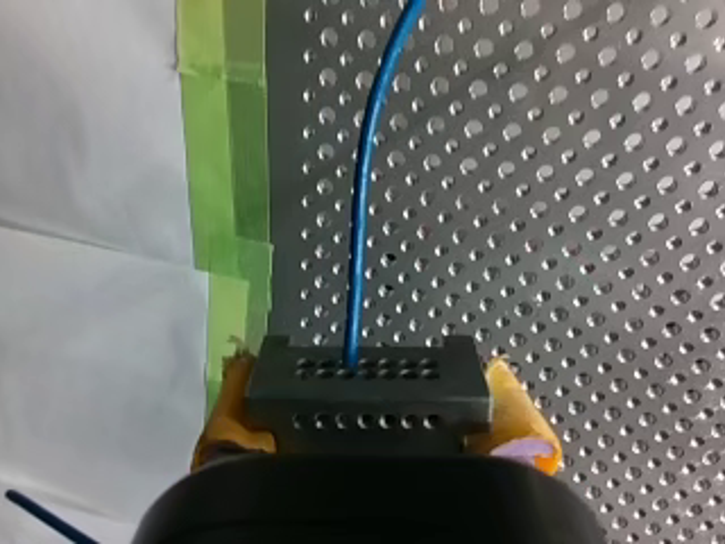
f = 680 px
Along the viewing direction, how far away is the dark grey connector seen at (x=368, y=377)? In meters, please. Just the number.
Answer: 0.122
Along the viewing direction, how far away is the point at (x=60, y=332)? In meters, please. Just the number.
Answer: 0.484
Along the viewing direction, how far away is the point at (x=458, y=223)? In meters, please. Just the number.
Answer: 0.383
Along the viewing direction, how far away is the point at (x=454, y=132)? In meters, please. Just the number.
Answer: 0.365
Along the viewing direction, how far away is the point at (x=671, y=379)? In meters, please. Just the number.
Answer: 0.394
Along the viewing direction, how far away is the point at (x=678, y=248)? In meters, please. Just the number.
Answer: 0.363
